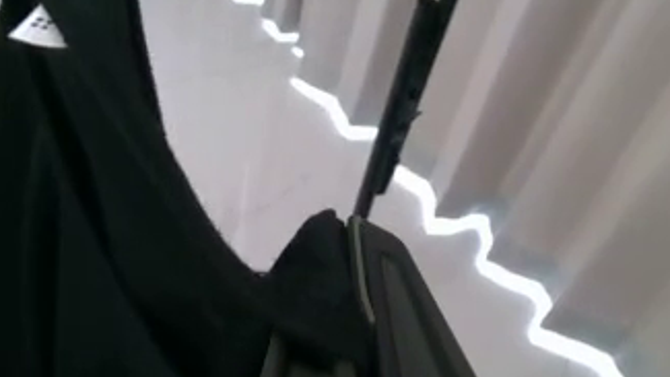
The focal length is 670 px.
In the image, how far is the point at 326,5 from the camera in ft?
5.700

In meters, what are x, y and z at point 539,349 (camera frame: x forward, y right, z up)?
(1.390, 0.425, -0.336)

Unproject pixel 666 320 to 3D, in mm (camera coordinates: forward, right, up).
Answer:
(1258, 618, -247)

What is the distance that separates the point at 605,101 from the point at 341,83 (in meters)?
0.730

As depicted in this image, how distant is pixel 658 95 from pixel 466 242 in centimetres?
56.3

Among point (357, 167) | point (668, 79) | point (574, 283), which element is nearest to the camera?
point (668, 79)

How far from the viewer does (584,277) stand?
1.337 metres

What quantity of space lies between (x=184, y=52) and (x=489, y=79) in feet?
3.063

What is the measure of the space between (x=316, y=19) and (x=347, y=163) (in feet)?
1.294

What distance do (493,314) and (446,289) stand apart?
0.113 metres

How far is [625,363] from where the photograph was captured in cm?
135.7

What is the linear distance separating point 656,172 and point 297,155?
831 millimetres

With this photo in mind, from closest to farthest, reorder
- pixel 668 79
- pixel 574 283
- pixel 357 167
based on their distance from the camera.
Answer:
pixel 668 79
pixel 574 283
pixel 357 167

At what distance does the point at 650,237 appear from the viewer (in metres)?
1.217

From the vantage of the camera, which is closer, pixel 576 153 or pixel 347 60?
pixel 576 153

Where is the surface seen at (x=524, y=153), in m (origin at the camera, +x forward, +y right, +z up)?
(1.438, 0.395, 0.071)

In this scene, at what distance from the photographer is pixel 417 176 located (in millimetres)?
1675

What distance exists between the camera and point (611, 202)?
1.260 meters

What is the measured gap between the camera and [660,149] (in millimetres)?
1151

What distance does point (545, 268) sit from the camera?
146.1 centimetres

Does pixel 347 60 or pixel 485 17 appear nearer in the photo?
pixel 485 17

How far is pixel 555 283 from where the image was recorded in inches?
56.74
